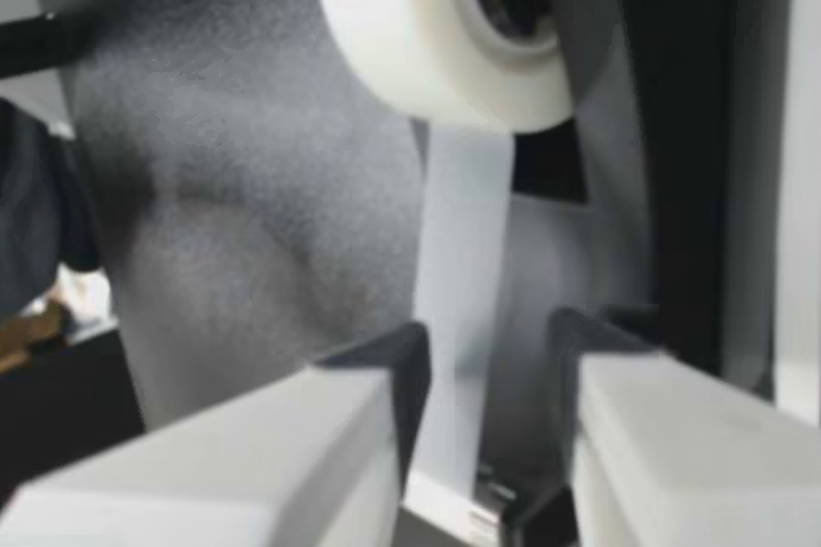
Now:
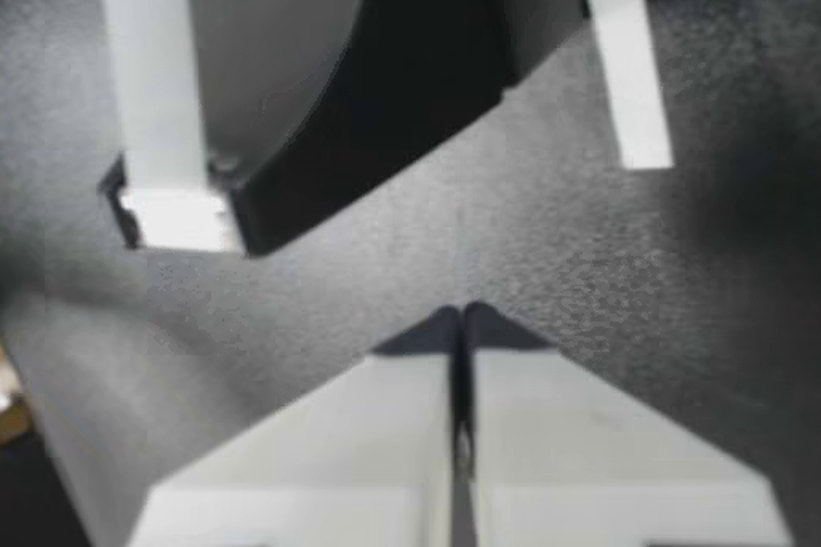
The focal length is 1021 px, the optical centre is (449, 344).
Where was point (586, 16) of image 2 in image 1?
[768, 361]
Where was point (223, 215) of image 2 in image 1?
[487, 540]
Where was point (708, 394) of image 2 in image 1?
out of view
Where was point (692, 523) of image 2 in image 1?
on the gripper
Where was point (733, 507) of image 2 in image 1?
on the gripper
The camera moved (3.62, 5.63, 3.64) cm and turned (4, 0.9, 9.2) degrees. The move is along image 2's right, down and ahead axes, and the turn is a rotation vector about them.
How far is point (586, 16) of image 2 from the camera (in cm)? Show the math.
Same point in image 1: (768, 361)
Lens distortion: small
With the camera's turn undone = (768, 361) rotated by (-4, -0.9, -9.2) degrees = (755, 382)
Disparity in y = 382 − 16 = 366 px
Pixels from centre = 382 − 344 = 38 px
Depth = (focal length × move down − pixels from centre × move ahead) ÷ disparity = (1021 × 5.63 − 38 × 3.64) ÷ 366 = (5748.23 − 138.32) ÷ 366 = 5609.91 ÷ 366 = 15.3 cm
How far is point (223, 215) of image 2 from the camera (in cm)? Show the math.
Same point in image 1: (487, 540)
Lens distortion: small
With the camera's turn undone = (487, 540) rotated by (-4, -0.9, -9.2) degrees = (509, 607)
Disparity in y = 607 − 215 = 392 px
Pixels from centre = 607 − 344 = 263 px
Depth = (focal length × move down − pixels from centre × move ahead) ÷ disparity = (1021 × 5.63 − 263 × 3.64) ÷ 392 = (5748.23 − 957.32) ÷ 392 = 4790.91 ÷ 392 = 12.2 cm
